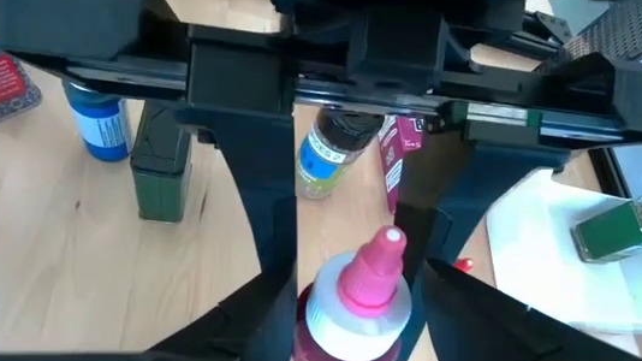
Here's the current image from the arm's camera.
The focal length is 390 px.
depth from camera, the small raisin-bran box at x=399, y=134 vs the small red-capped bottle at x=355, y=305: farther
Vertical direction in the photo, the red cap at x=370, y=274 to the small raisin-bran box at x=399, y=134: up.
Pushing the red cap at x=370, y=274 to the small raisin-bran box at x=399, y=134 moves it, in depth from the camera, farther
